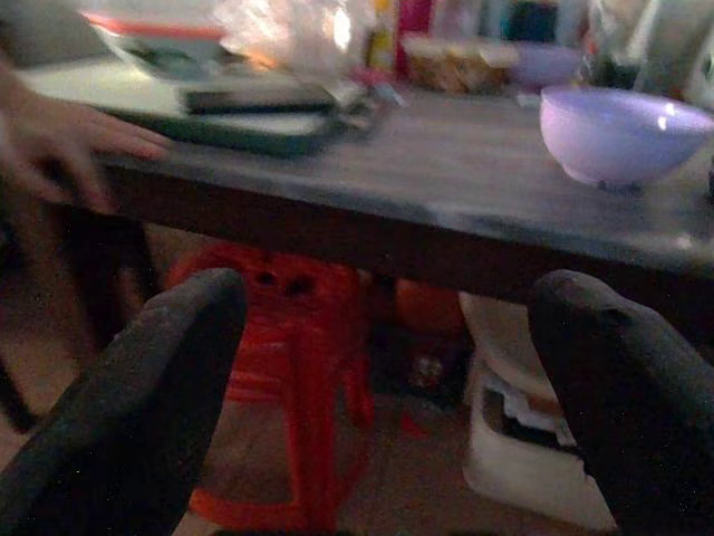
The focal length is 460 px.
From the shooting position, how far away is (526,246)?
1.015 ft

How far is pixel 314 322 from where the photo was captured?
56.1 cm

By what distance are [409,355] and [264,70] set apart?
0.579 metres

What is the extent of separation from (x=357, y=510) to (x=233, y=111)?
2.317 ft

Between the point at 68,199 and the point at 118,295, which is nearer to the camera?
the point at 68,199

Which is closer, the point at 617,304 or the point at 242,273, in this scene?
the point at 617,304

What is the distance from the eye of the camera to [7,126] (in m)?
0.325

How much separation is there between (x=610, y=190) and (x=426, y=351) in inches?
22.66

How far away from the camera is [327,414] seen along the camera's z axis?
59.9 cm

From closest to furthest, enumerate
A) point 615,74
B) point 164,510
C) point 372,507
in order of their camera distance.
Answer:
1. point 164,510
2. point 615,74
3. point 372,507

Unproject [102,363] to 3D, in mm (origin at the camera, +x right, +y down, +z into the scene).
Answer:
(-36, 13, 62)

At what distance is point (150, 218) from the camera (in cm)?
38.3

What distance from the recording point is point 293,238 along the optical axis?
0.356 meters

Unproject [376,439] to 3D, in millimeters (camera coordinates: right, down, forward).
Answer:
(27, 339, 898)

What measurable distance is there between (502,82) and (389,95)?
7.05 inches

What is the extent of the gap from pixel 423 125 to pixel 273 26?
0.239 m

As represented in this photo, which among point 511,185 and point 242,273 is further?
point 242,273

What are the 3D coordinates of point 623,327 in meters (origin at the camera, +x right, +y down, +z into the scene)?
(0.041, 0.009, 0.071)

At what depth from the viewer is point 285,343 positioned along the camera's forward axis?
0.547 meters

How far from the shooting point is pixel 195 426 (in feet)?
0.243

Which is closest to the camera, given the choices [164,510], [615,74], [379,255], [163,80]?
[164,510]

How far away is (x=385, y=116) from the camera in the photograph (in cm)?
51.3
